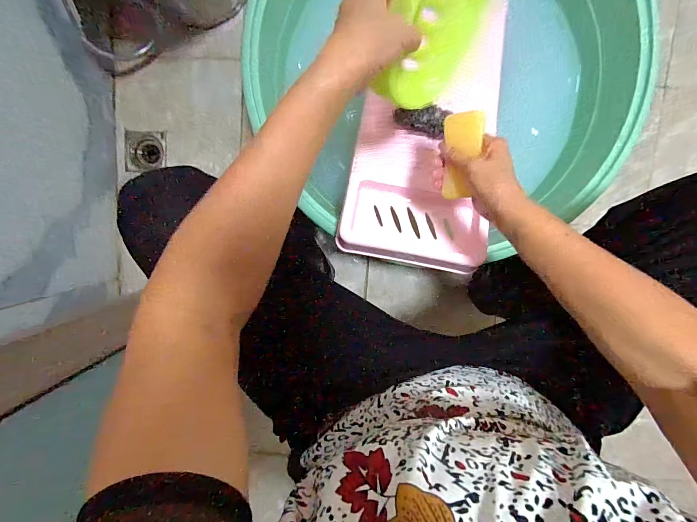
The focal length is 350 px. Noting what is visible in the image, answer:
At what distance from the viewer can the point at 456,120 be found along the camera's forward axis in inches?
17.49

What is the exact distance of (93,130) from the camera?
72.0 cm

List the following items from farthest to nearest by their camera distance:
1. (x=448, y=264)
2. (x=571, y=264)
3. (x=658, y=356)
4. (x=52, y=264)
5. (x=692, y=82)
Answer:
(x=692, y=82) → (x=52, y=264) → (x=448, y=264) → (x=571, y=264) → (x=658, y=356)

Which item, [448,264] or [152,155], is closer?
[448,264]

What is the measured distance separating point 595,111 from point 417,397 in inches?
24.43

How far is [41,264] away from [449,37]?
2.398 feet

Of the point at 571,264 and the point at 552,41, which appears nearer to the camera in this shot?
the point at 571,264

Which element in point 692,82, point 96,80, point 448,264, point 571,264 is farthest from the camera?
point 692,82

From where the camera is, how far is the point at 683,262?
380 mm

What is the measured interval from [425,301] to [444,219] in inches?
11.18

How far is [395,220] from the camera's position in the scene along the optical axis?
579mm

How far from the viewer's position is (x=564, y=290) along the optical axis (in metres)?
0.362

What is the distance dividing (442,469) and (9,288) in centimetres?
67.9

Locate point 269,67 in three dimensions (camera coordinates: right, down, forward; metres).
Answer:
(-0.132, -0.324, 0.585)

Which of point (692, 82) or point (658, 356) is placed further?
point (692, 82)

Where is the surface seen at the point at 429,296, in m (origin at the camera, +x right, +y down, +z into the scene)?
(0.188, 0.083, 0.810)

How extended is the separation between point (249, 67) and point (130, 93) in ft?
1.240

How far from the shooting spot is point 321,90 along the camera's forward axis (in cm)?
26.7

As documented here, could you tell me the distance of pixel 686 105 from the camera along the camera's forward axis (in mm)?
819

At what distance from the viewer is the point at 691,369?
281 mm

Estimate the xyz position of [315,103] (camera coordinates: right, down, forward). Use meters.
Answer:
(-0.025, -0.121, 0.267)

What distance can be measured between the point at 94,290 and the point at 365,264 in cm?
58.1

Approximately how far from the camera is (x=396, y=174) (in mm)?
584
